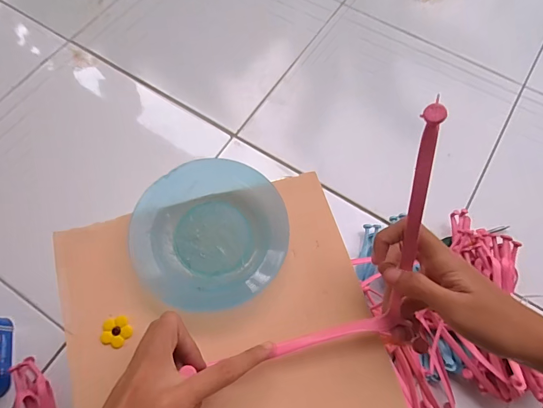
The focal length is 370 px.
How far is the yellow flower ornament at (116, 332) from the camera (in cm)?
29.7
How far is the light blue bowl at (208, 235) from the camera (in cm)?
31.8
